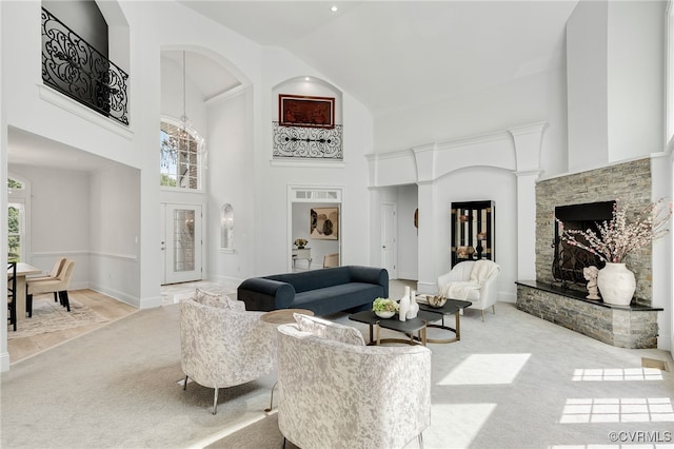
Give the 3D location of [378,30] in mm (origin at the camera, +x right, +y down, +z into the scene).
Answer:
(852, -3980, 7391)

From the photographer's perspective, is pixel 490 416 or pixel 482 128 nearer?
pixel 490 416

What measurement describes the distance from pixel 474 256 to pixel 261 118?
5.68m

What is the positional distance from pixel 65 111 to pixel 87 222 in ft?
15.1

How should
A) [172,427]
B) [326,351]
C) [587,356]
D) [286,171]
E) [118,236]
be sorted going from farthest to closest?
[286,171] → [118,236] → [587,356] → [172,427] → [326,351]

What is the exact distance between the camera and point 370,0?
22.9 feet

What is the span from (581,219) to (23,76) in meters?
7.43

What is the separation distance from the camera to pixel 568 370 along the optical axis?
360 centimetres

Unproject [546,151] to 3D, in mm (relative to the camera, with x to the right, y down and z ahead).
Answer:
(3802, -1331, 6562)

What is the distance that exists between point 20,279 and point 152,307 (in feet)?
6.12

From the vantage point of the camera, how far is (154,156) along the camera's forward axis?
6531mm

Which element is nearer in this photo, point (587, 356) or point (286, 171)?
point (587, 356)

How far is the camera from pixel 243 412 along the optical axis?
2.79 metres

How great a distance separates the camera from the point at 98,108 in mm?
5324

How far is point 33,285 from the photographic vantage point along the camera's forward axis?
569 cm

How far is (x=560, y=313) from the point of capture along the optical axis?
5.25 meters

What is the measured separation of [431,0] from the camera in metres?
6.44

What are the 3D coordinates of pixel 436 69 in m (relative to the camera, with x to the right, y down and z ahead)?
(2.08, -3.24, 7.54)

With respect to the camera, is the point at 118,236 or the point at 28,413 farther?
the point at 118,236

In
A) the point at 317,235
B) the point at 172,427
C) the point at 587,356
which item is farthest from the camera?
the point at 317,235

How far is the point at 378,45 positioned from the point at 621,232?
5684 millimetres

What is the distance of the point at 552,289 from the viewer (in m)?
5.56

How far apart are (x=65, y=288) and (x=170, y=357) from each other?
11.1ft
